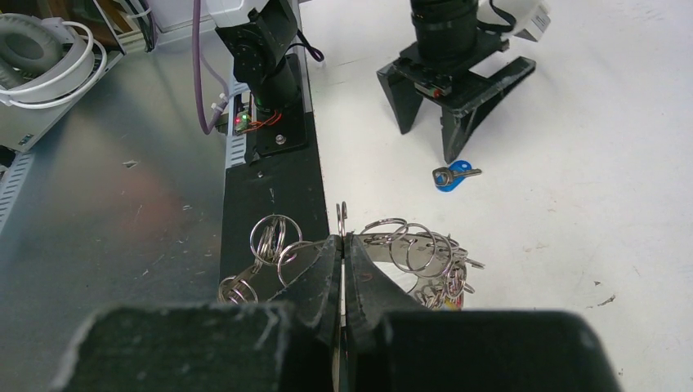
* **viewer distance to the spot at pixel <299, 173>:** 44.1 centimetres
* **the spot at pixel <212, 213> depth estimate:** 43.5 centimetres
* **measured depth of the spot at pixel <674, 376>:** 26.5 centimetres
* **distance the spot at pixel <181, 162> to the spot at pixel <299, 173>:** 18.2 centimetres
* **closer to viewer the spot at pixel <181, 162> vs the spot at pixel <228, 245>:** the spot at pixel <228, 245>
